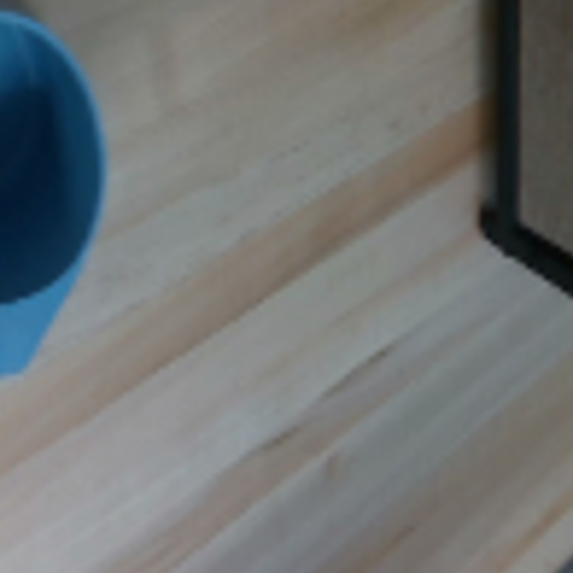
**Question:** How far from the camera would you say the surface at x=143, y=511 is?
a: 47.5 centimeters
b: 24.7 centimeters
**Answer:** a: 47.5 centimeters

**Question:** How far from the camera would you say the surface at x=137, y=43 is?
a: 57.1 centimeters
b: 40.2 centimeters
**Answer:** b: 40.2 centimeters

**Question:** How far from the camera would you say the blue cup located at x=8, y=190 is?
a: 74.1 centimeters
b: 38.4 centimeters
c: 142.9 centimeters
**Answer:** b: 38.4 centimeters

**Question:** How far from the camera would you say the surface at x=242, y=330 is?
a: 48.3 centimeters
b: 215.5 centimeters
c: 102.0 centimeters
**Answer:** a: 48.3 centimeters

